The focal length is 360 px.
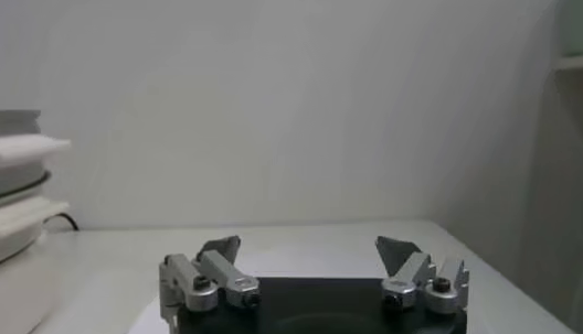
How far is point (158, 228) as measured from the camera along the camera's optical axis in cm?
65.6

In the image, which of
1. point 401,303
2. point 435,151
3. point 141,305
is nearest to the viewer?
point 401,303

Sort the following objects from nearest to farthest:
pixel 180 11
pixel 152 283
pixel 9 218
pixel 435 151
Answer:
pixel 9 218 → pixel 152 283 → pixel 180 11 → pixel 435 151

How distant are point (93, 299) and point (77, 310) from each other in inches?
0.86

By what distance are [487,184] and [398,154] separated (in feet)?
0.606

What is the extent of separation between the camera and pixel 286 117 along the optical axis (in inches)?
24.95

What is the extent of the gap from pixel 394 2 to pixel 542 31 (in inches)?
10.83

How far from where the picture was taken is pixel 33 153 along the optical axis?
303 millimetres

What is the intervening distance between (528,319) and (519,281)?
0.415 metres

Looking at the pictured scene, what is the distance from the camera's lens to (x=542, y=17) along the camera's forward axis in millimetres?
626

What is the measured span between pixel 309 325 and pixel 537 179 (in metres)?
0.716

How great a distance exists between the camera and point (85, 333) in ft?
1.186

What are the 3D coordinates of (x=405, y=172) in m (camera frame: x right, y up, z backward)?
(0.210, -0.010, -0.664)

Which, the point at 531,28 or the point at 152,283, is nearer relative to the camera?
the point at 152,283

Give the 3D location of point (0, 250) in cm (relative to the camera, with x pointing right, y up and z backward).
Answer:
(-25.4, -7.3, -31.5)

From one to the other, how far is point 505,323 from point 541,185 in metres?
0.433

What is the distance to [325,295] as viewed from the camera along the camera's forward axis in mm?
156

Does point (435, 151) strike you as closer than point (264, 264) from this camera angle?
No

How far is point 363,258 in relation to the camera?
0.523 m

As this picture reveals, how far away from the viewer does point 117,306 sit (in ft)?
1.345

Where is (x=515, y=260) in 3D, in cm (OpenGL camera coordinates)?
(43.9, -18.4, -70.8)

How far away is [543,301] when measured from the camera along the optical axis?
28.63 inches

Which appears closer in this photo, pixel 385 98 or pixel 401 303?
pixel 401 303
